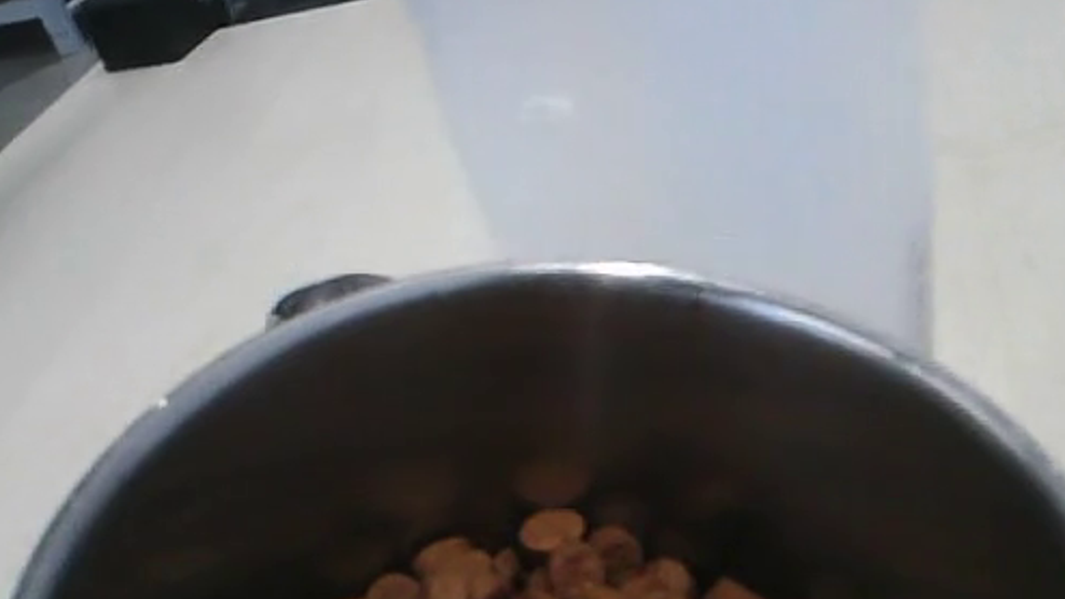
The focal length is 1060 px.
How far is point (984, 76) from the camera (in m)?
0.329
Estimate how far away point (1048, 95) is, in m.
0.310
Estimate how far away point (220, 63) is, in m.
0.508
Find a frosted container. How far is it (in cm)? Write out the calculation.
Pixel: (673, 48)
Endpoints: (443, 103), (921, 103)
Span in pixels = 921 − 443 = 478 px
Real span ≈ 6.3 cm
Depth = focal length × real span / span in pixels = 1060 × 6.3 / 478 = 14.0 cm
